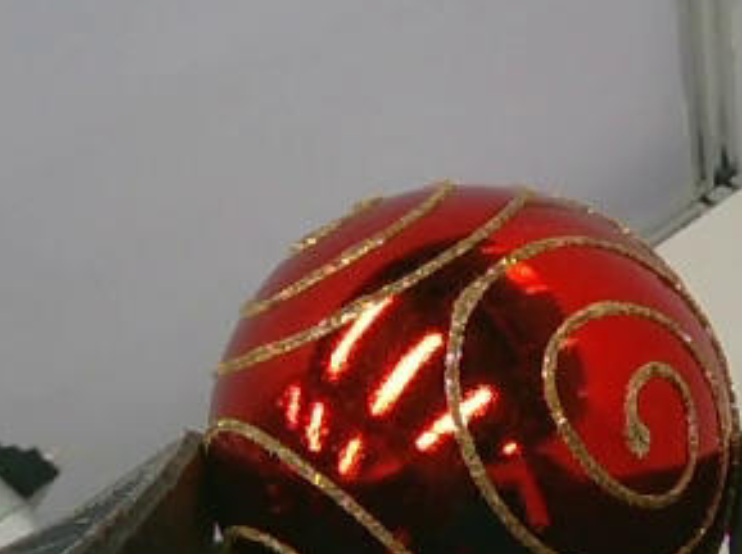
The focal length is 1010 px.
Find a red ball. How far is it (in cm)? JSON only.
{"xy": [473, 429], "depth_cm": 11.8}
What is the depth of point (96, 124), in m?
0.574
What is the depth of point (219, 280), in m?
0.672
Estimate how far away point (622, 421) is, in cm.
12.3
